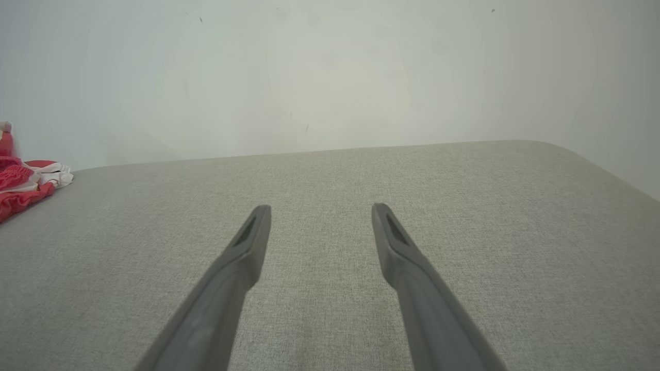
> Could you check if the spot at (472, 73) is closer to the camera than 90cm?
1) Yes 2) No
1
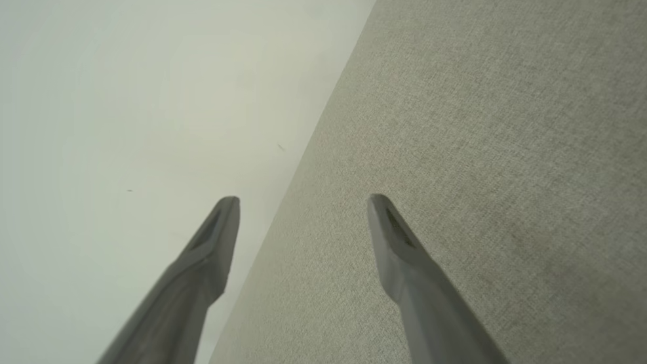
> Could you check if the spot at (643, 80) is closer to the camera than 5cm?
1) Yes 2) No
2
